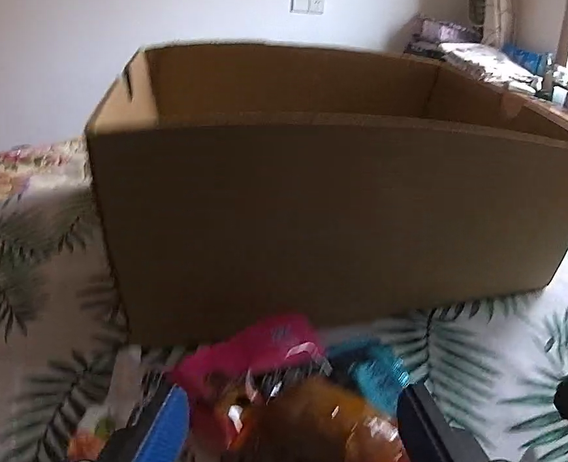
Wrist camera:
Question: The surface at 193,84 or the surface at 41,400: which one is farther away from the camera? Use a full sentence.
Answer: When the surface at 193,84 and the surface at 41,400 are compared by camera distance, the farther is the surface at 193,84.

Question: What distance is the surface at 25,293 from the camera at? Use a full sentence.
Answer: In camera coordinates, the surface at 25,293 has a depth of 8.9 inches.

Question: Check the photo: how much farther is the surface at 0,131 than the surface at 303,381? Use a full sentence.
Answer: The additional distance from the camera to the surface at 0,131, beyond the surface at 303,381, is 57.9 inches.

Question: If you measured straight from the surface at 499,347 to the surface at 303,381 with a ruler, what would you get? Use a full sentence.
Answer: A string stretched from the surface at 499,347 to the surface at 303,381 would measure 5.5 inches.

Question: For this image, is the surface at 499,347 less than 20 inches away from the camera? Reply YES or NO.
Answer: YES

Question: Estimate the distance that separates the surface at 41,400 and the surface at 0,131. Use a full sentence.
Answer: As the crow flies, the surface at 41,400 to the surface at 0,131 is 81.3 inches.

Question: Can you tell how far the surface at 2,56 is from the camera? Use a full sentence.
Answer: The photo places the surface at 2,56 at a depth of 56.7 inches.

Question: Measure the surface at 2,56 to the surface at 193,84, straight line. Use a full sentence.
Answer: The estimated distance from the surface at 193,84 to the surface at 2,56 is 72.0 inches.

